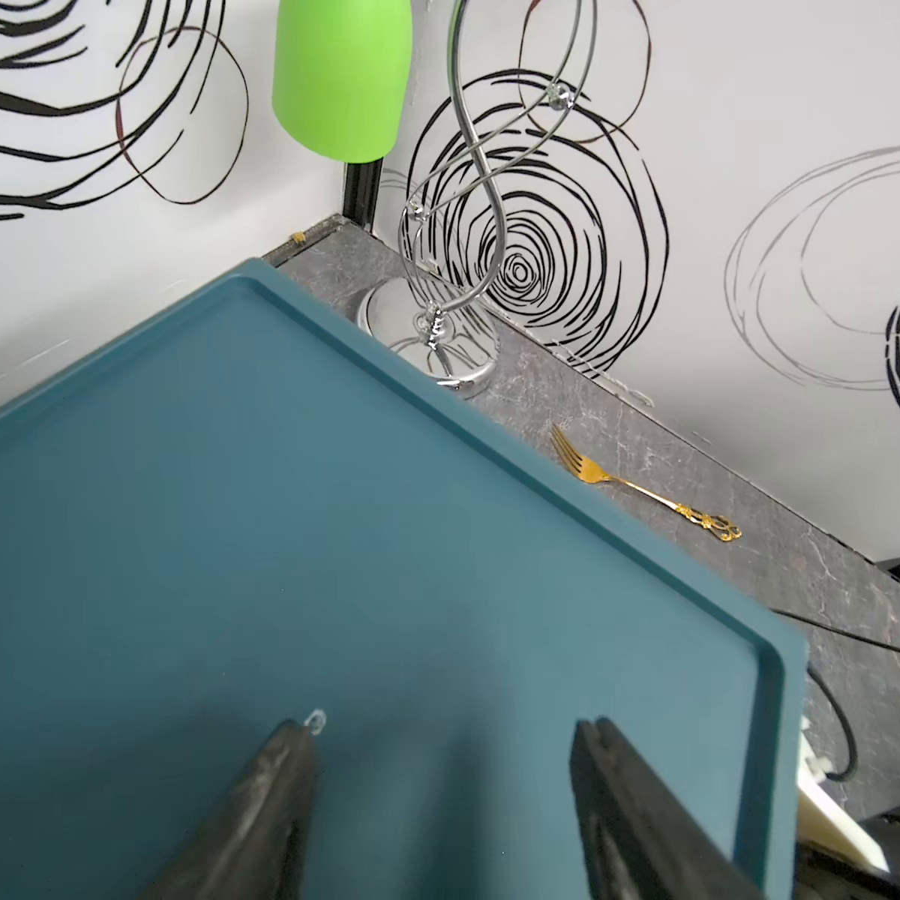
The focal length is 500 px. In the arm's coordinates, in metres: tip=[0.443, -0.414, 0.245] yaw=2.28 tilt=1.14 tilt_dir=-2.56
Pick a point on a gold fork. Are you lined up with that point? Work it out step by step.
Gold fork: at (559, 439)
Spot straight below the gripper: (420, 757)
Gap right in the image ~ 0.178 m
Gap up in the image ~ 0.283 m
Image right, in the arm's axes = (cos(yaw), sin(yaw)) = (cos(2.28), sin(2.28)) = (-0.651, 0.759)
Image up, in the arm's axes = (-sin(yaw), cos(yaw)) = (-0.759, -0.651)
Move = gap right * image right + gap up * image up = 0.178 * (-0.651, 0.759) + 0.283 * (-0.759, -0.651) = (-0.331, -0.049) m
New position = tip + move = (0.443, -0.414) + (-0.331, -0.049) = (0.112, -0.463) m
Distance to move = sqrt((-0.331)**2 + (-0.049)**2) = 0.335 m
Lined up (within 0.02 m)? 0.335 >= 0.02, so no
